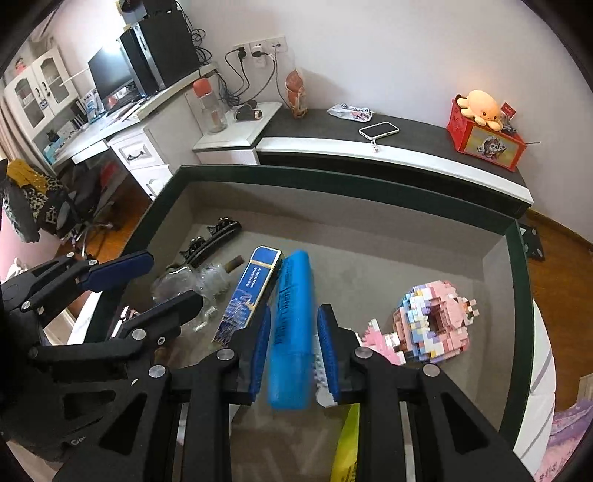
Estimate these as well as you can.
**Checking: how far is pixel x=428, y=207 from my camera right now?**
Roughly 131 millimeters

**Checking: how far is pixel x=350, y=234 from my camera right now?**
Roughly 172 millimeters

**Checking: how far is pixel x=451, y=368 from my camera right now?**
Roughly 112 millimeters

**Checking: how far is pixel x=244, y=222 from my camera right now?**
Roughly 195 millimeters

**Checking: how far is pixel x=309, y=435 from my camera right now?**
Roughly 109 millimeters

**Checking: how far is pixel x=309, y=313 from my camera right now?**
Roughly 134 millimeters

**Quick one: depth of pixel x=114, y=269?**
Roughly 119 millimeters

**Compute the norm of the vector from pixel x=244, y=222 to pixel x=309, y=435.**
Roughly 172 millimeters

